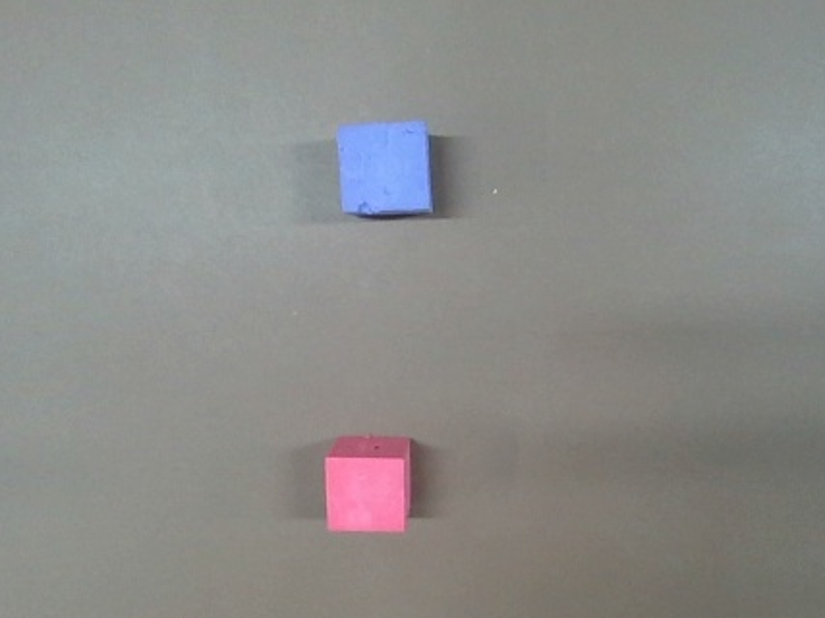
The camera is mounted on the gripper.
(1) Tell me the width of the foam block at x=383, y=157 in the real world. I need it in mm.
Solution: Approximately 61 millimeters.
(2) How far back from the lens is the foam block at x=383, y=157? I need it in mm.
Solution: Depth: 511 millimeters.
